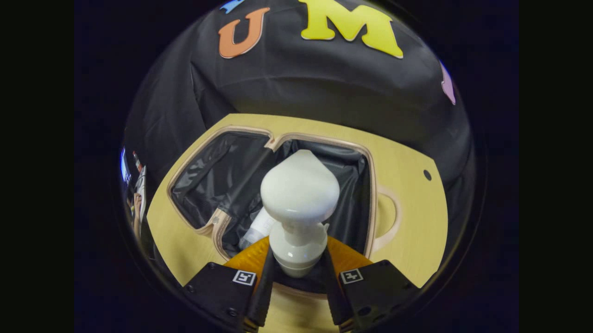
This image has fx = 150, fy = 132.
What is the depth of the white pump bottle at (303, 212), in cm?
7.2
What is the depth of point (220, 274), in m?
0.064
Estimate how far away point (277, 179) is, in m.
0.075
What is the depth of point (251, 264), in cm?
8.9
